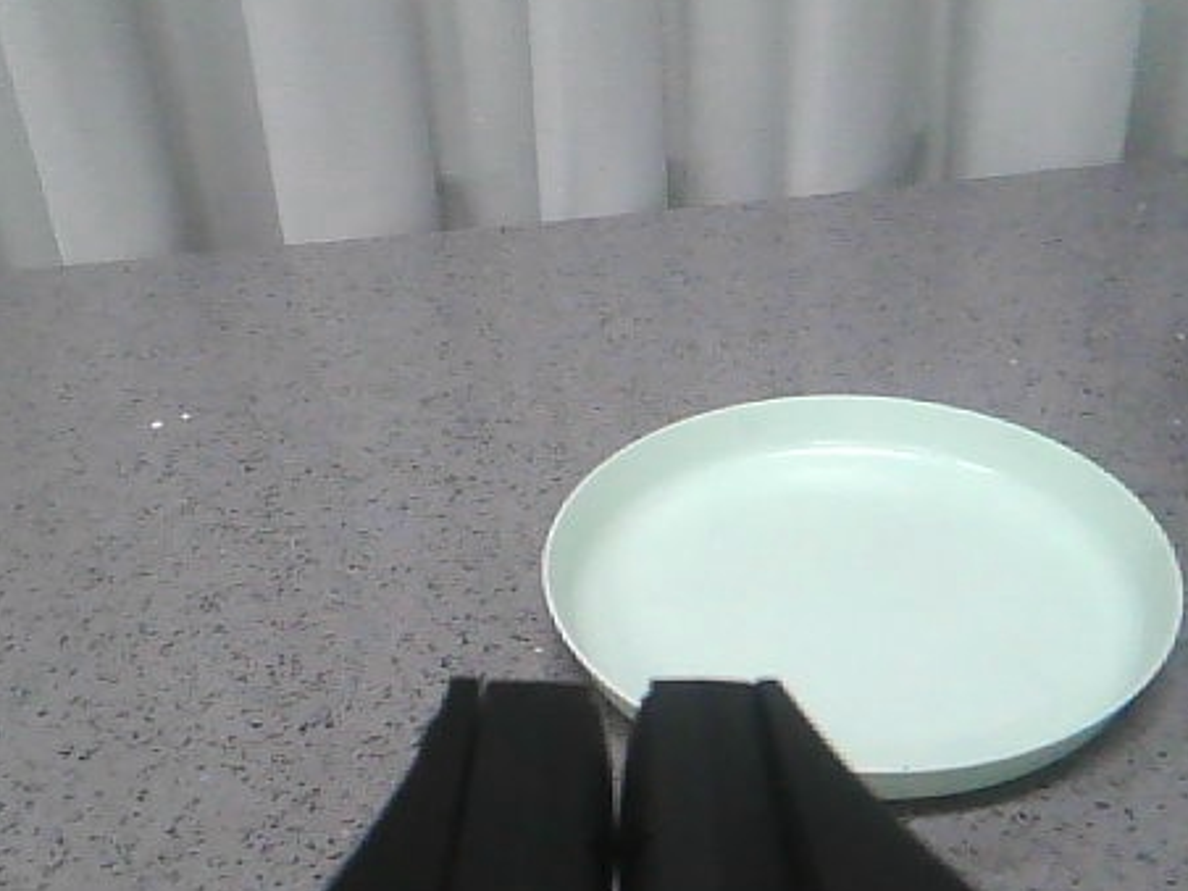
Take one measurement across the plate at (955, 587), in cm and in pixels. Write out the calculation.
True size ≈ 18.3 cm
Opposite edges: (574, 489), (1152, 676)
Size in the image = √((1152 − 574)² + (676 − 489)²) = 607 px
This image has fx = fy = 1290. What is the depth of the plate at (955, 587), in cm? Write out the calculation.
Depth = focal length × true size / size in the image = 1290 × 18.3 / 607 = 38.9 cm
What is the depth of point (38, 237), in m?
0.699
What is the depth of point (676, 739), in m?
0.104
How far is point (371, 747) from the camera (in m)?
0.358
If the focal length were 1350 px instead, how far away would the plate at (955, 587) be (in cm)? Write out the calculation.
Depth = focal length × true size / size in the image = 1350 × 18.3 / 607 = 40.7 cm
